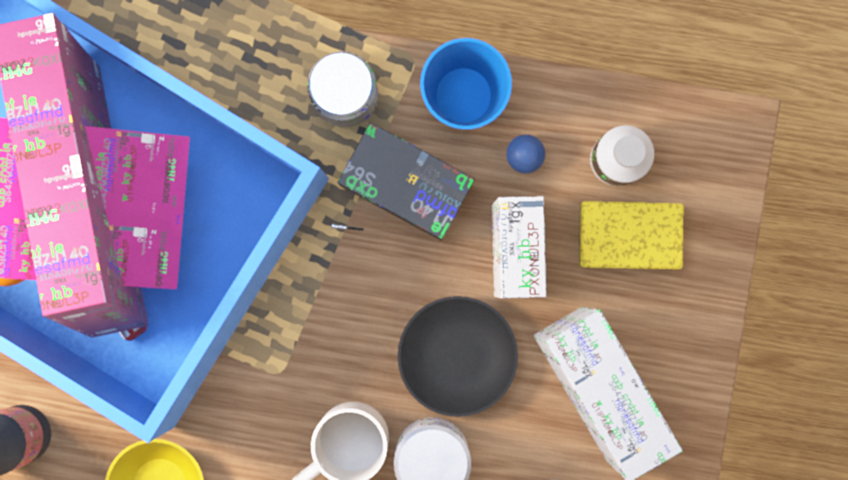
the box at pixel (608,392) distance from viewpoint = 1.63m.
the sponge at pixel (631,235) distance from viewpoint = 1.79m.
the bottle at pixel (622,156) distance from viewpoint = 1.71m.
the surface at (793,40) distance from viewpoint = 2.64m.
